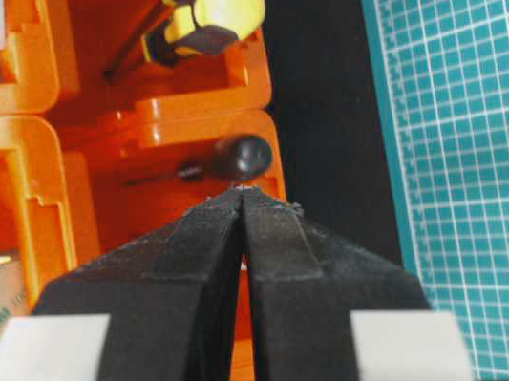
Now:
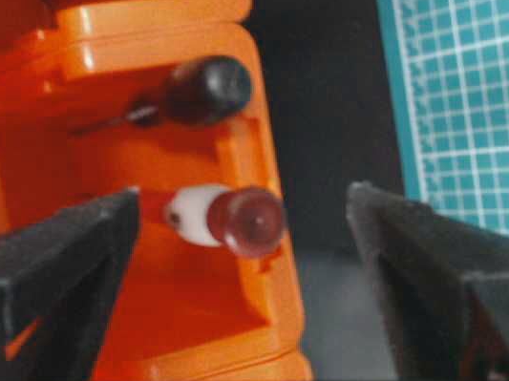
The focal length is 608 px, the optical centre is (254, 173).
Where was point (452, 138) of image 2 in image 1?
[435, 193]
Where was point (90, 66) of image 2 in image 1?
[157, 140]
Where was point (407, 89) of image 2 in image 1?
[398, 152]
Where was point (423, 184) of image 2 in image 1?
[413, 230]
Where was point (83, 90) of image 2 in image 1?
[148, 155]
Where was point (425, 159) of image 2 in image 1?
[414, 210]
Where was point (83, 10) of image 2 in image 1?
[154, 101]
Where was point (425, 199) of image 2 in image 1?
[414, 242]
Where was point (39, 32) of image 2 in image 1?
[118, 113]
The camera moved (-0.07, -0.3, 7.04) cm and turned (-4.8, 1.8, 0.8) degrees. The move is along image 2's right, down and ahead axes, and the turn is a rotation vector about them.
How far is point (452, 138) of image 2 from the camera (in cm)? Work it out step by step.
In image 1: (435, 193)
Lens distortion: small
Without the rotation = (435, 193) rotated by (4.8, -1.8, -0.8) degrees = (414, 140)
Shift in x = 414 - 452 = -38 px
Pixels from centre = 414 - 254 = 160 px
Depth = (focal length * move right - pixels from centre * move ahead) / shift = (608 * (-0.07) - 160 * 7.04) / (-38) = (-42.56 - 1126.4) / (-38) = -1168.96 / (-38) = 30.8 cm
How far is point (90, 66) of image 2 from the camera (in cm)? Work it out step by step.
In image 1: (157, 140)
Lens distortion: small
Without the rotation = (157, 140) rotated by (4.8, -1.8, -0.8) degrees = (136, 90)
Shift in x = 136 - 90 = 46 px
Pixels from centre = 136 - 254 = -118 px
Depth = (focal length * move right - pixels from centre * move ahead) / shift = (608 * (-0.07) - (-118) * 7.04) / 46 = (-42.56 - (-830.72)) / 46 = 788.16 / 46 = 17.1 cm
